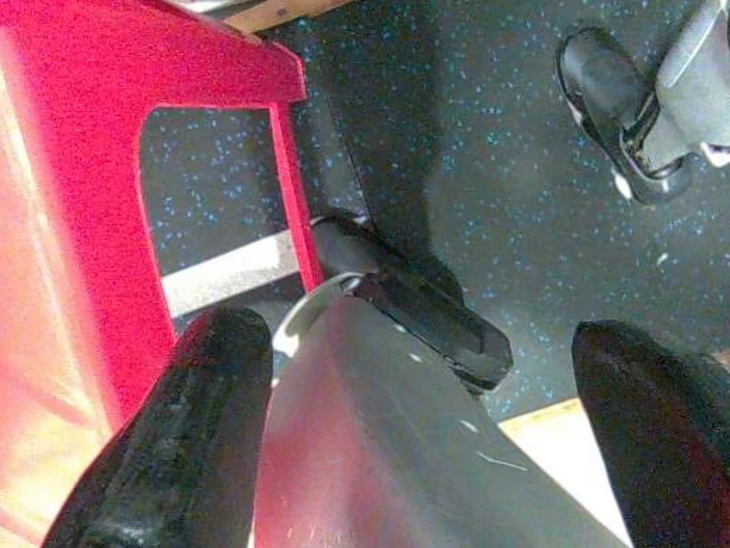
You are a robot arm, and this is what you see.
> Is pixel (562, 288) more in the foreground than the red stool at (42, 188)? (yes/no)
No
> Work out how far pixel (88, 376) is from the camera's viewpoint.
Around 193 millimeters.
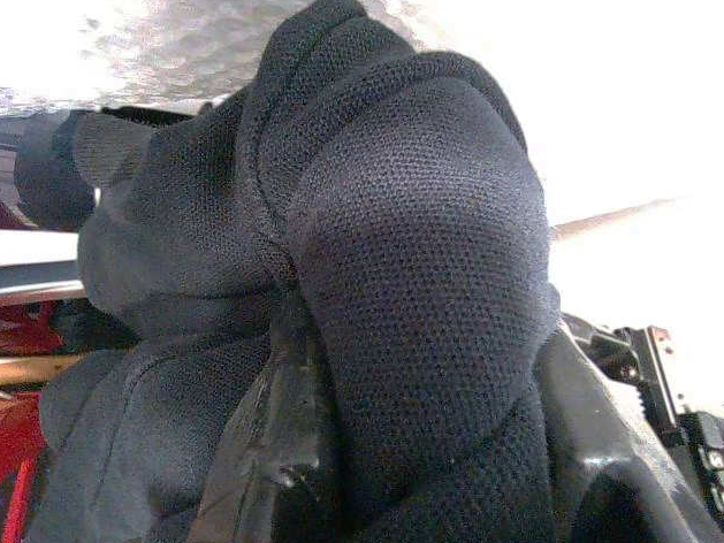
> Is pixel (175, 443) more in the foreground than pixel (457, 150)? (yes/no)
No
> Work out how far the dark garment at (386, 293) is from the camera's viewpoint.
Around 57 millimeters.
